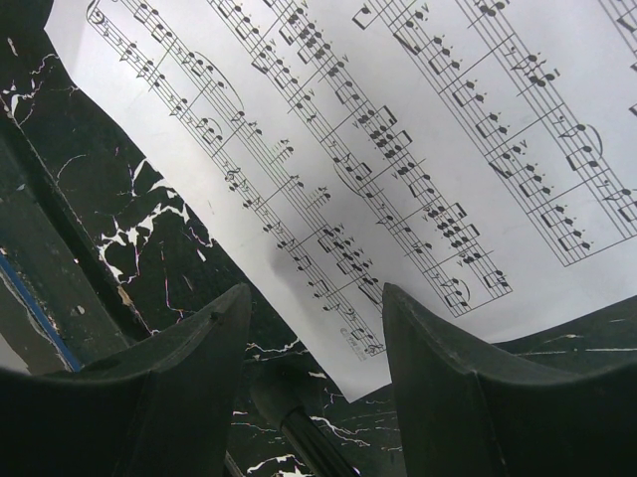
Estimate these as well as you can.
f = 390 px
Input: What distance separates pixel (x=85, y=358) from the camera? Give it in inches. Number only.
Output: 10.1
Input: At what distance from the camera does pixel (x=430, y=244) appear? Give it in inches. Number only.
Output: 5.4
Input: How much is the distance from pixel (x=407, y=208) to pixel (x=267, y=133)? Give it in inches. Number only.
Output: 2.3
